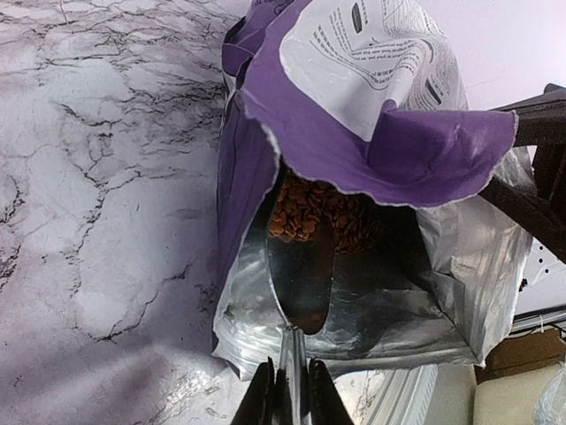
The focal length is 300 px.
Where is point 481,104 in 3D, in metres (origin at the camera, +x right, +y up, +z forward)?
(0.413, 0.245, 0.517)

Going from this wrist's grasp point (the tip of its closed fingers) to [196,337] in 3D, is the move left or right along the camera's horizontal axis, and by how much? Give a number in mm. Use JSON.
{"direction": "left", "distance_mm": 41}

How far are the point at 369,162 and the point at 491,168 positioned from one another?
0.041m

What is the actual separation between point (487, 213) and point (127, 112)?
173 millimetres

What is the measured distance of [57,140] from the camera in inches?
3.71

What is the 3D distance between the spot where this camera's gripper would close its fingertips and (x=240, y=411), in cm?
3.4

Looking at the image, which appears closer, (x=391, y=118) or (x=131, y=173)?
(x=391, y=118)

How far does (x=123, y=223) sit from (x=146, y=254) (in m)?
0.016

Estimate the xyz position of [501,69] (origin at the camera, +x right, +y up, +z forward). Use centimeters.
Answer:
(45.5, 31.7, 47.0)

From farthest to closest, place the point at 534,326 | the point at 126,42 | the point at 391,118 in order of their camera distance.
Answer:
the point at 534,326 → the point at 126,42 → the point at 391,118

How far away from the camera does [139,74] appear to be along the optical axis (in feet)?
0.446

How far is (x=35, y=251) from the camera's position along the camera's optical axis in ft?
0.260

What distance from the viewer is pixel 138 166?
124mm

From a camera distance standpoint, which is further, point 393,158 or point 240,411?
point 393,158

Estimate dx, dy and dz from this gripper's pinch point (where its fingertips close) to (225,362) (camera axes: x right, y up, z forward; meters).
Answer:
(-0.031, -0.014, 0.033)

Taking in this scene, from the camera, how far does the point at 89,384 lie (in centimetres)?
7.8

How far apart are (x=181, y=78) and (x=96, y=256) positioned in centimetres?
11.8

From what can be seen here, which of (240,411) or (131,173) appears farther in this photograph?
(131,173)

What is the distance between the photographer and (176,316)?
11.6cm

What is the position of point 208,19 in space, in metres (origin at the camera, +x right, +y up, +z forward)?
(-0.065, 0.161, 0.200)

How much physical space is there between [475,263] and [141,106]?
0.585 feet

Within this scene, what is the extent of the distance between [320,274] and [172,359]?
8.4cm

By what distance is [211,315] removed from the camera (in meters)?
0.130

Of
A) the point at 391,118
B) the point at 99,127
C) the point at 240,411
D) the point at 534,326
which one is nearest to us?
the point at 240,411

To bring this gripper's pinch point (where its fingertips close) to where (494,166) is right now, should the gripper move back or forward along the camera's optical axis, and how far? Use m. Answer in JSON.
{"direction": "back", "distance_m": 0.019}

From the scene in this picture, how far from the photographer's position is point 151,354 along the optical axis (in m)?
0.102

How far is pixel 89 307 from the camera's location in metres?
0.089
